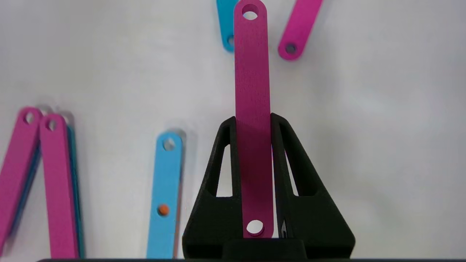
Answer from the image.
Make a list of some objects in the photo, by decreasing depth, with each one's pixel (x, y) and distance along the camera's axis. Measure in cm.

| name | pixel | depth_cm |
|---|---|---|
| blue flat bar | [227, 27] | 18.9 |
| blue flat bar | [162, 241] | 17.7 |

